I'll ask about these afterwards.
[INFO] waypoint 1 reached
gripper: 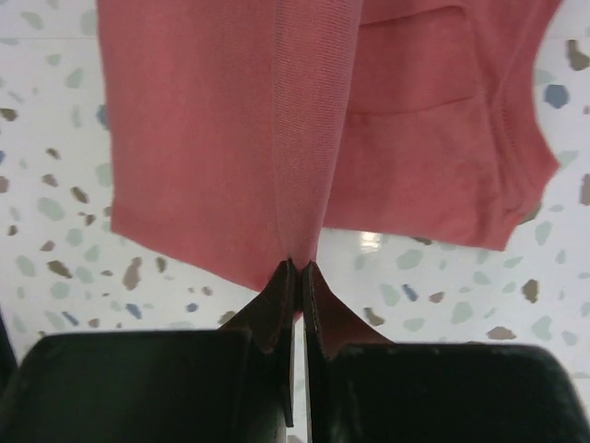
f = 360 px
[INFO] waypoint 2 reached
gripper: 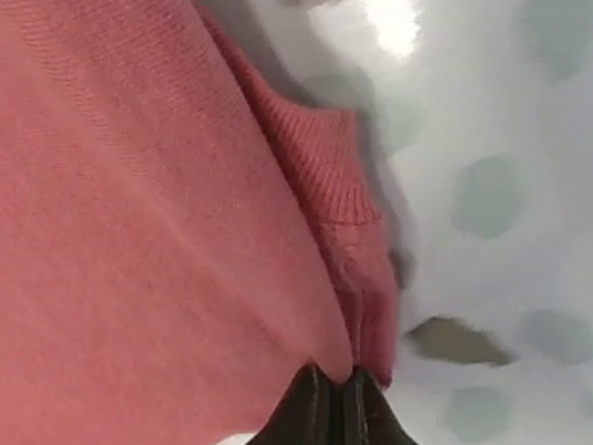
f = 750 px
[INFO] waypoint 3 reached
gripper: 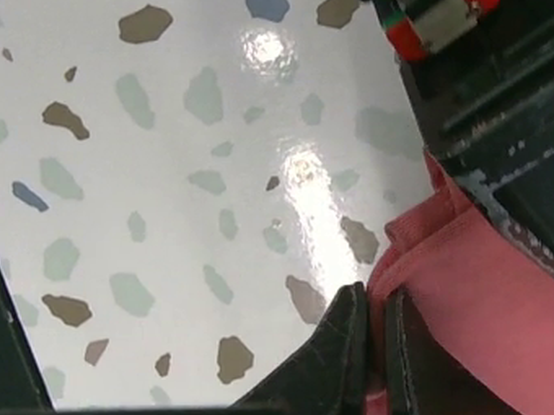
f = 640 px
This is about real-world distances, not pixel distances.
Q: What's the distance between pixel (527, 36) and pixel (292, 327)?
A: 17.1 cm
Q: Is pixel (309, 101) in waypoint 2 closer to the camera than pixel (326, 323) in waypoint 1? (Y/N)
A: N
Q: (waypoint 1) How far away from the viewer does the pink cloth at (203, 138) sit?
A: 22.3 cm
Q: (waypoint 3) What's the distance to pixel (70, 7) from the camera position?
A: 24.8 cm
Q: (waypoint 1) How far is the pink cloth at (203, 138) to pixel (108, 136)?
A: 7.3 cm
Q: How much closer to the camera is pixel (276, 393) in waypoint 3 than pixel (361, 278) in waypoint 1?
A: 17.7 cm
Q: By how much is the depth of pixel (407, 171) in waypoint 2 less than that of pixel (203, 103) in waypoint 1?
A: 9.1 cm
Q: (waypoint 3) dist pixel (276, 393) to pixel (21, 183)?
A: 20.4 cm
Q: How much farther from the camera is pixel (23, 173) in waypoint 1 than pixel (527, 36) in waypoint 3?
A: 16.6 cm
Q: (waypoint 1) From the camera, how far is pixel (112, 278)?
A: 28.1 cm
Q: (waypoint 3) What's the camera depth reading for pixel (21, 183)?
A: 26.3 cm
